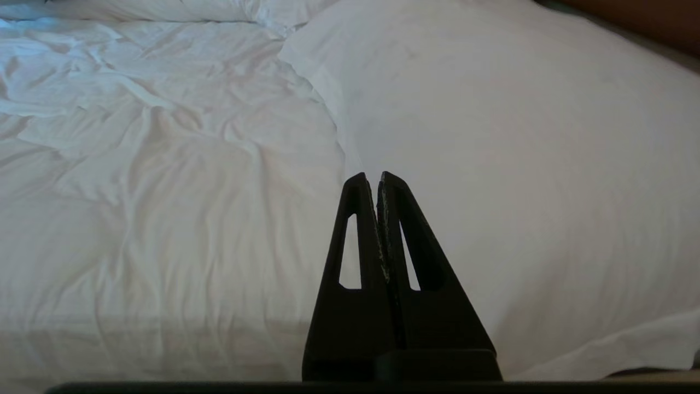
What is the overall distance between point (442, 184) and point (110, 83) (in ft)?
2.54

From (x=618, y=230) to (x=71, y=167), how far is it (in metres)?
0.64

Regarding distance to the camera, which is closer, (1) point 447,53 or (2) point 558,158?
(2) point 558,158

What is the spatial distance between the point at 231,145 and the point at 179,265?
0.762ft

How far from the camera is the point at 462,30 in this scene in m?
0.36

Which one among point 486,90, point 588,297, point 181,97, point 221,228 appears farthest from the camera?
point 181,97

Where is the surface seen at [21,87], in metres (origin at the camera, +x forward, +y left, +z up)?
(0.728, 0.685, 0.232)

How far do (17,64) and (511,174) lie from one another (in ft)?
3.62

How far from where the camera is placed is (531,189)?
9.55 inches

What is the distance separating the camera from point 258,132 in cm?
57.8

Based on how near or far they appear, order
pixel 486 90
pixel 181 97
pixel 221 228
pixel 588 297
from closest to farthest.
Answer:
pixel 588 297 → pixel 486 90 → pixel 221 228 → pixel 181 97

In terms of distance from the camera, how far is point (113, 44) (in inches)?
37.13

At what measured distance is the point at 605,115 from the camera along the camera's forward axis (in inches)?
10.27

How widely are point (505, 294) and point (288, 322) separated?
8.12 inches

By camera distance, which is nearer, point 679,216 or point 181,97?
point 679,216

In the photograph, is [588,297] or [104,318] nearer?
[588,297]

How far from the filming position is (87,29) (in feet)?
3.38

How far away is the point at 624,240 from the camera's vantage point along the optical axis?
220mm

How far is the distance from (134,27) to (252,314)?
3.586ft

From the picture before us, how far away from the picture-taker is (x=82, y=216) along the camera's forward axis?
1.394 ft

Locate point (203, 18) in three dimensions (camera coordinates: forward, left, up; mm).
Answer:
(1073, 452, 555)

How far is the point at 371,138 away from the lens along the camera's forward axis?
372mm

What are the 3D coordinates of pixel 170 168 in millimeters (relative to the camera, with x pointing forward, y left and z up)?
(498, 256, 44)
